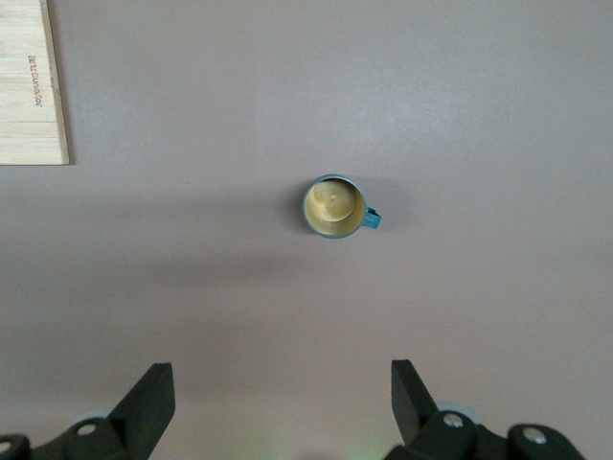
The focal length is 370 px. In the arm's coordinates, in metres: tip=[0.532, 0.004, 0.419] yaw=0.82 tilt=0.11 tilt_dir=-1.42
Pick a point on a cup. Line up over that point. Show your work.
Cup: pixel (334, 205)
Spot straight below the gripper: (317, 215)
Gap right in the picture ≈ 0.025 m
Gap up in the picture ≈ 0.014 m
Picture right, in the arm's axes = (cos(yaw), sin(yaw)) = (cos(0.82), sin(0.82)) = (0.682, 0.731)
Picture up, in the arm's axes = (-sin(yaw), cos(yaw)) = (-0.731, 0.682)
Move = gap right × picture right + gap up × picture up = 0.025 × (0.682, 0.731) + 0.014 × (-0.731, 0.682) = (0.007, 0.028) m
Goal = tip + move = (0.532, 0.004) + (0.007, 0.028) = (0.539, 0.032) m
Length of the move = √(0.007² + 0.028²) = 0.029 m
Already lined up (within 0.02 m)? 0.029 ≥ 0.02, so no
